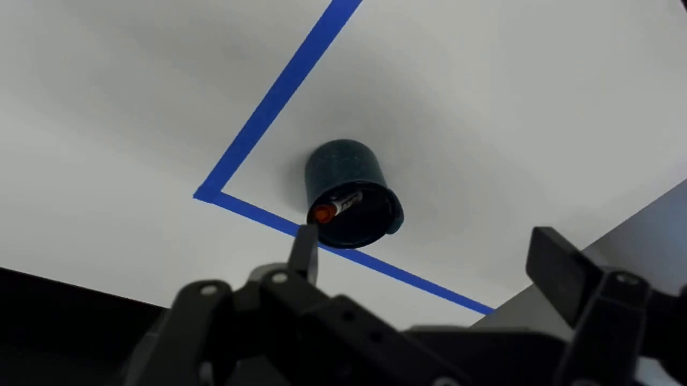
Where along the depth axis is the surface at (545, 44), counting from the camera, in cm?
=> Around 43.9 cm
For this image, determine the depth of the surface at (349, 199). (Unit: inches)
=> Around 18.1 in
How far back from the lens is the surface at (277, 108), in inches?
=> Around 17.3 in
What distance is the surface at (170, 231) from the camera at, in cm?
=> Around 53.5 cm
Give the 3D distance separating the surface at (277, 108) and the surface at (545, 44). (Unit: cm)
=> Around 30.6 cm
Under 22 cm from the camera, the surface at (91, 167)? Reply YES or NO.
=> NO
